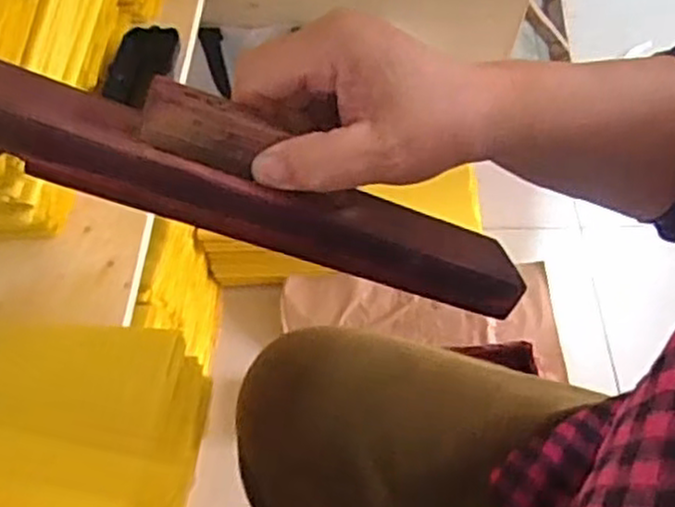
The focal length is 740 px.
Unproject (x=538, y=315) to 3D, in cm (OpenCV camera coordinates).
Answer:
(26.0, 7.8, 95.2)

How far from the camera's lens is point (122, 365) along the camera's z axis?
1.428 ft

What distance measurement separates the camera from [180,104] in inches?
10.67

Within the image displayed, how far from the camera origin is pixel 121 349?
44.4 cm

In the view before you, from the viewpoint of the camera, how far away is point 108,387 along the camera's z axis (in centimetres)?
42.0

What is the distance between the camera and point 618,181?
350mm

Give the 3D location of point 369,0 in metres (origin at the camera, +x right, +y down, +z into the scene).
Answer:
(0.041, -0.319, 0.916)

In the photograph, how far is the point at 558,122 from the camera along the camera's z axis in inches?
12.54

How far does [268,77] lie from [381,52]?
4.5cm

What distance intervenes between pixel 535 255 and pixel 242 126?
78.8 cm

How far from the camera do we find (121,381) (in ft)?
1.398

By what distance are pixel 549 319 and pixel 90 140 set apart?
803 mm

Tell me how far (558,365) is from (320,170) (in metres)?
0.740

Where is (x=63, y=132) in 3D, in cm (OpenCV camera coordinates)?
(-9.6, -4.3, 26.1)

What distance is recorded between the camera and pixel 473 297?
1.070 feet

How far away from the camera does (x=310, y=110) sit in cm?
30.9
